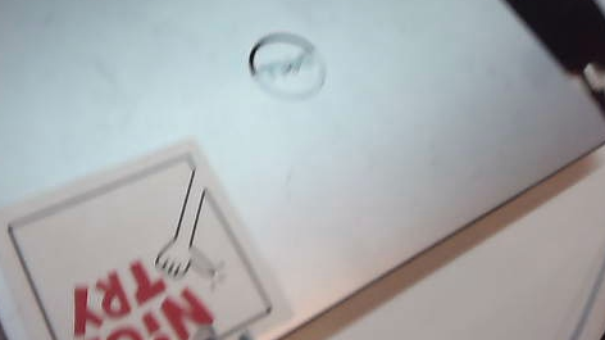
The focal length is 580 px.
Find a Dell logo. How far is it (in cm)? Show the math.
Position in the image: (286, 66)
Edges: (249, 66), (323, 66)
Size in the image = 323 - 249 = 74 px
Physical size ≈ 4.0 cm
Depth = focal length · physical size / size in the image = 580 · 4.0 / 74 = 31.4 cm
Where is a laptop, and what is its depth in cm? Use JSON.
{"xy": [317, 48], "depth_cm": 31.3}
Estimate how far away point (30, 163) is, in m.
0.241
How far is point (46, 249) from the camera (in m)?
0.224
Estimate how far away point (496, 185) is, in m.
0.296
